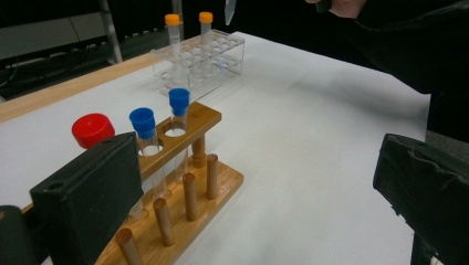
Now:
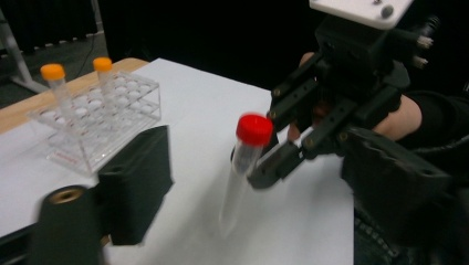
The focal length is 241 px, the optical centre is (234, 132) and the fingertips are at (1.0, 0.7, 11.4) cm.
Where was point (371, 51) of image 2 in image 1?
out of view
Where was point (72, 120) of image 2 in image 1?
[182, 58]
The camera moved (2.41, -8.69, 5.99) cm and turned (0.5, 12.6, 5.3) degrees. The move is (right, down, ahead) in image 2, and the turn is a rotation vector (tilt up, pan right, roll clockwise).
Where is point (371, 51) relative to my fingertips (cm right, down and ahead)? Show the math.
In image 1: out of view, so can't triangulate
Estimated depth ≈ 15.5 cm
Right of the camera = (x - centre x) * depth / focal length = (371 - 234) * 15.5 / 241 = 8.8 cm
Down from the camera = (y - centre y) * depth / focal length = (51 - 132) * 15.5 / 241 = -5.2 cm
From the fingertips = (right, down, depth) - fingertips = (8.8, -5.2, 15.5) - (1.0, 0.7, 11.4) = (7.8, -5.9, 4.1) cm
Would closing now pinch that exact spot? no
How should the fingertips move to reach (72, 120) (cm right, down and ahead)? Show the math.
In image 1: (182, 58)
Lens distortion: small
Corrected for the turn = (182, 58) rotated by (-0.5, -12.6, -5.3) degrees = (116, 63)
Shift in y = 63 - 120 = -57 px
Pixels from centre = 63 - 132 = -69 px
Depth = (focal length * move down - pixels from centre * move ahead) / shift = (241 * (-8.69) - (-69) * 5.99) / (-57) = (-2094.29 - (-413.31)) / (-57) = -1680.98 / (-57) = 29.5 cm
Right of the camera ≈ -20.1 cm
Down from the camera ≈ -1.5 cm
From the fingertips = (right, down, depth) - fingertips = (-20.1, -1.5, 29.5) - (1.0, 0.7, 11.4) = (-21.1, -2.2, 18.1) cm
Would closing now pinch that exact spot? no
